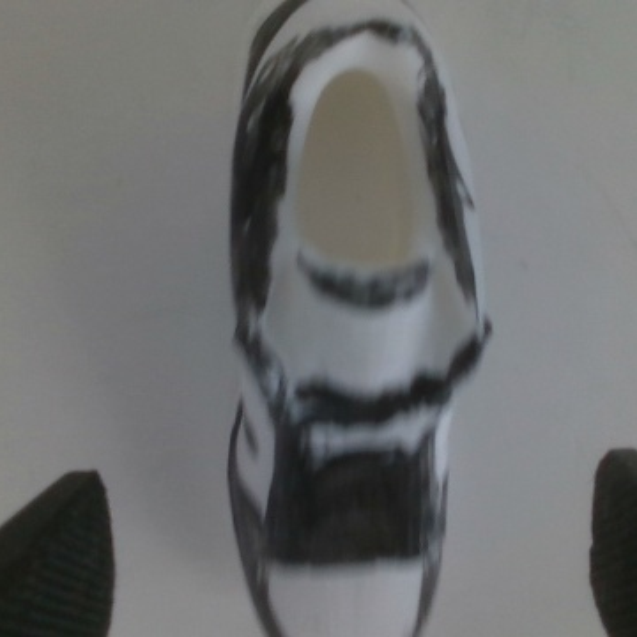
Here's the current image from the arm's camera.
gripper advance to level with the shoe near <351, 354>:
4.8 cm
fingertip aim correction toward the shoe near <351, 354>:
left: 0.0 cm, then up: 0.7 cm
